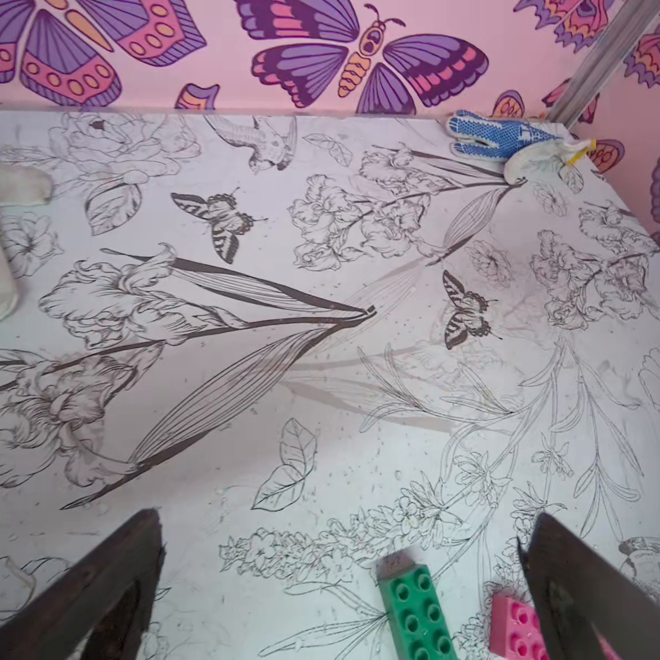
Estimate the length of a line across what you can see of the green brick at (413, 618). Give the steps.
Physical size ≈ 3.5 cm
Edge pixels: (390, 626), (442, 610)
Apparent size = √((442 - 390)² + (626 - 610)²) = 54 px
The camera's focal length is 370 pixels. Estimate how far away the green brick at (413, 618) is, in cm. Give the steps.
Depth = focal length · physical size / apparent size = 370 · 3.5 / 54 = 24.0 cm
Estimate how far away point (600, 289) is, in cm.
45.5
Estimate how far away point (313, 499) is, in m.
0.271
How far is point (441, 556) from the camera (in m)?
0.274
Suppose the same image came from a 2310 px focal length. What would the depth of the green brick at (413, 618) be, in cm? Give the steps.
Depth = focal length · physical size / apparent size = 2310 · 3.5 / 54 = 149.7 cm
